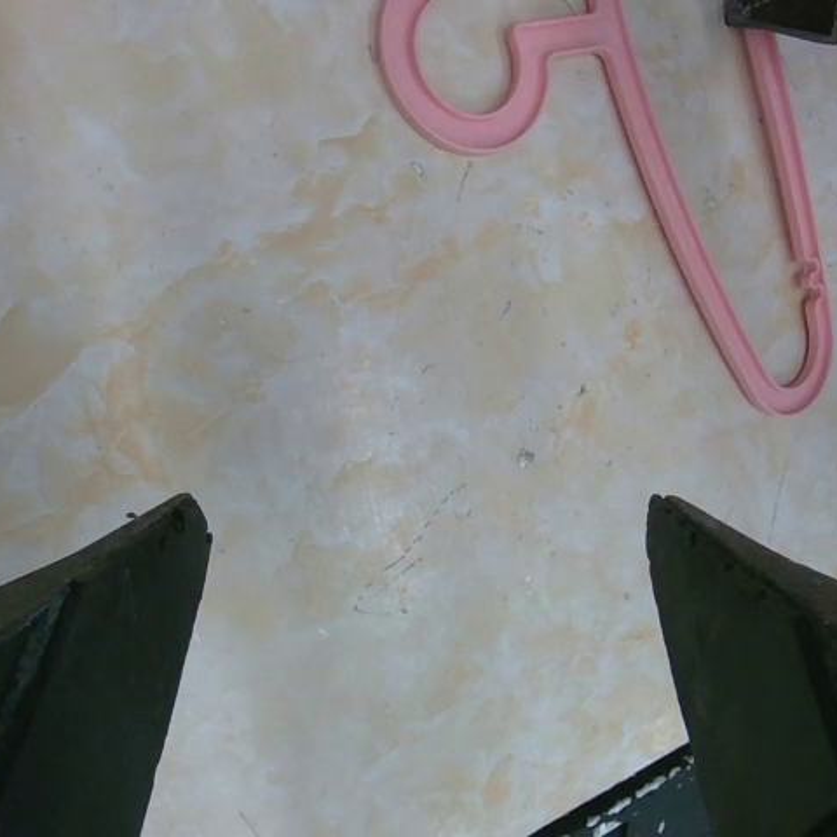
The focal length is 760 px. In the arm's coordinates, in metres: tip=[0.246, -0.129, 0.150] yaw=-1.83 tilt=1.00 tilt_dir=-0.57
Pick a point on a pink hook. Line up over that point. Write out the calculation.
Pink hook: pixel (590, 34)
Going straight down, the gripper lands at: (258, 491)
Gap right in the picture ~ 0.147 m
Gap up in the picture ~ 0.208 m
Picture right, in the arm's axes = (cos(yaw), sin(yaw)) = (cos(-1.83), sin(-1.83)) = (-0.256, -0.967)
Picture up, in the arm's axes = (-sin(yaw), cos(yaw)) = (0.967, -0.256)
Move = gap right * picture right + gap up * picture up = 0.147 * (-0.256, -0.967) + 0.208 * (0.967, -0.256) = (0.164, -0.195) m
New position = tip + move = (0.246, -0.129) + (0.164, -0.195) = (0.410, -0.324) m
Length of the move = sqrt(0.164**2 + (-0.195)**2) = 0.255 m
Lined up to begin with (within 0.02 m)? 0.255 >= 0.02, so no
